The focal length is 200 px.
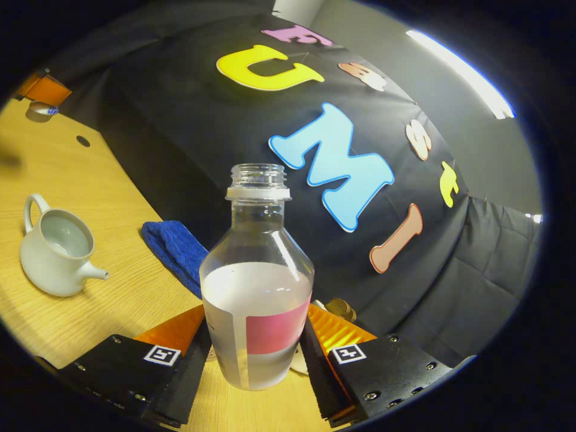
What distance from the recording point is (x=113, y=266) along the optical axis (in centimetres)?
17.9

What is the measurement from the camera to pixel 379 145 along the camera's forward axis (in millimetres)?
558

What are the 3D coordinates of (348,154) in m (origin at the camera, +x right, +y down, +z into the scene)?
(0.181, -0.200, 0.512)

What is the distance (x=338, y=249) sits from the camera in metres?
0.52

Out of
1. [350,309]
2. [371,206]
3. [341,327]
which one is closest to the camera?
[341,327]

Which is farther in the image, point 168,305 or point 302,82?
point 302,82

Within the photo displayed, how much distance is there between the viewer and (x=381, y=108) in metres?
0.58

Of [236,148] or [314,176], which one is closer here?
[236,148]

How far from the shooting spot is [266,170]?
0.281ft

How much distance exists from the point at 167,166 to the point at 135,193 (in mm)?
151

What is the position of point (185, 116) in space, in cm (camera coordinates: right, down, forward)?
(-25.0, -30.0, 38.0)

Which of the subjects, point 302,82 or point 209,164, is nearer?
point 209,164

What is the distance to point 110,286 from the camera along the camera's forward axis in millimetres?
147

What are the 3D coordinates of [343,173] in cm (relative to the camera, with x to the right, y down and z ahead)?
(15.8, -13.4, 50.5)

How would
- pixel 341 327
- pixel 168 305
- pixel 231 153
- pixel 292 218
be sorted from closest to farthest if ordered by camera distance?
1. pixel 341 327
2. pixel 168 305
3. pixel 231 153
4. pixel 292 218

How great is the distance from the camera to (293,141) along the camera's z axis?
458mm

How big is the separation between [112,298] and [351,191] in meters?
0.58

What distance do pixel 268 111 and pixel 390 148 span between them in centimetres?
44.5

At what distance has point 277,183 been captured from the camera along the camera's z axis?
0.09 metres

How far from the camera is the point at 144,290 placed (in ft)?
0.67

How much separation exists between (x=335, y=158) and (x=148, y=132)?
1.701 ft

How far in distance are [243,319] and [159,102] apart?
0.61m

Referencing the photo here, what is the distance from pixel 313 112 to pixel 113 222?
0.59 metres
